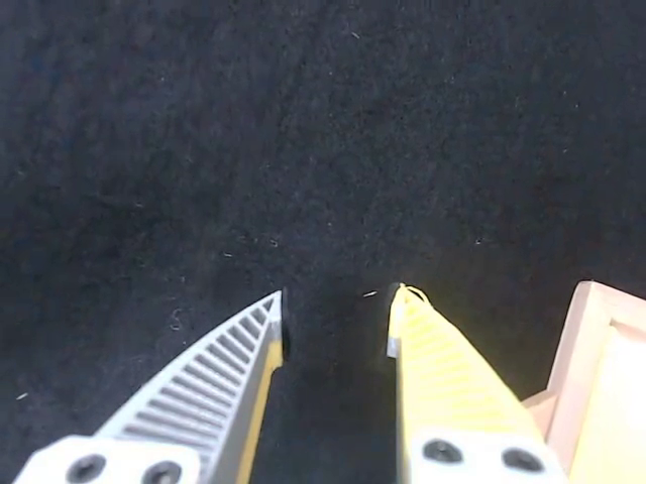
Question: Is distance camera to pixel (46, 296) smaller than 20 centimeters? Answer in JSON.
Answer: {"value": true}

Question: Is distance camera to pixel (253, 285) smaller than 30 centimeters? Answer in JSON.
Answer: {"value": true}

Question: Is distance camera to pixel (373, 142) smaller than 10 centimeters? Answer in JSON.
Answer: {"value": false}

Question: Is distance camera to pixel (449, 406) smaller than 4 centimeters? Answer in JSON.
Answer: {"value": false}

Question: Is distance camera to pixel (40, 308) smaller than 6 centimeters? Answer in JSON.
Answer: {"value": false}

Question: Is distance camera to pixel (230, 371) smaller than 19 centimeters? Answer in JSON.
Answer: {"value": true}

